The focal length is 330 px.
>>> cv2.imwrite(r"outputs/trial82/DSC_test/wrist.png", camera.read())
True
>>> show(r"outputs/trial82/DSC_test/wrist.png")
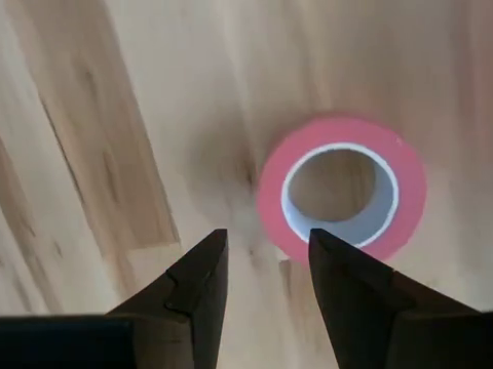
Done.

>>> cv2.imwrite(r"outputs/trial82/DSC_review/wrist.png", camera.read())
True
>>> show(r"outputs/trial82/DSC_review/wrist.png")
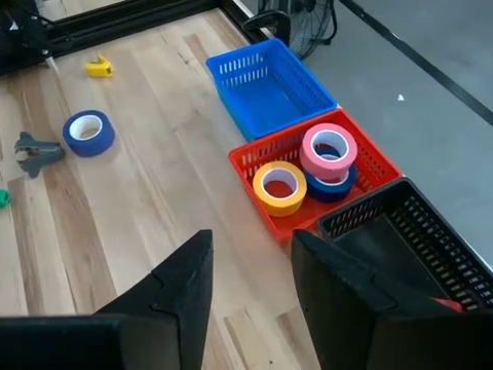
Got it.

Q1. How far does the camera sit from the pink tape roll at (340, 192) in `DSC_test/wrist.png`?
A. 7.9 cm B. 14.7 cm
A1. B

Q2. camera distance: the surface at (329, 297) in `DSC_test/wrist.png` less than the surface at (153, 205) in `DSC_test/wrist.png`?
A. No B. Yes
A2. B

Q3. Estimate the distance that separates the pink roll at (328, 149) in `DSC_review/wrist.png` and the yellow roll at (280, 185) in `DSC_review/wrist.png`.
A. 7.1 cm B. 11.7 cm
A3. A

